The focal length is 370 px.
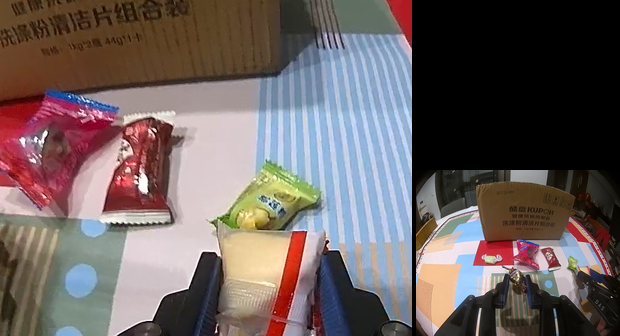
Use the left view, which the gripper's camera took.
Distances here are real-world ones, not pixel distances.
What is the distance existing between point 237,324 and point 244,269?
0.018 m

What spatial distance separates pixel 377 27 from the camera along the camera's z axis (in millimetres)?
242

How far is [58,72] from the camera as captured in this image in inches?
8.94

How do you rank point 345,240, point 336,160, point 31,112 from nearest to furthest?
1. point 345,240
2. point 336,160
3. point 31,112

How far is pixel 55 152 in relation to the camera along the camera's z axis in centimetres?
18.7

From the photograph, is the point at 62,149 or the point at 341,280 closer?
the point at 341,280

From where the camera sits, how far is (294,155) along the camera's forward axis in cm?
18.1

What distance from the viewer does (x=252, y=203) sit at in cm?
15.3

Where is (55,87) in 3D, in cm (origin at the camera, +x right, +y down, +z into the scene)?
(-10.6, -5.4, 23.7)

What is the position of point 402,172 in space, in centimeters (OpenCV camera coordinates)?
(9.6, 0.2, 16.2)

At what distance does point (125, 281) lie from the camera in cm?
15.5

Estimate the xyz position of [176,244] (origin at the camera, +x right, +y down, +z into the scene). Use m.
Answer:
(-0.014, 0.034, 0.162)

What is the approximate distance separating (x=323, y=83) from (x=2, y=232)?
8.14 inches

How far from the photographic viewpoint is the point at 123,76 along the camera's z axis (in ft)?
0.743

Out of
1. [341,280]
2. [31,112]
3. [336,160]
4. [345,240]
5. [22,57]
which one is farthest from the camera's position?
[31,112]

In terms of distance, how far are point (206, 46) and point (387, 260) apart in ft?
0.485

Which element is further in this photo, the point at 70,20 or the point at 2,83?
the point at 2,83

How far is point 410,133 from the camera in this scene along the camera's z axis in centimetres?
17.6

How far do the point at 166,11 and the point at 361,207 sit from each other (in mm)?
142

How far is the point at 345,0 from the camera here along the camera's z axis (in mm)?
274

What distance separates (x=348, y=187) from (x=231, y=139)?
6.6 cm

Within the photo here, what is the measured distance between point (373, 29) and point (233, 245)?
21.2 centimetres
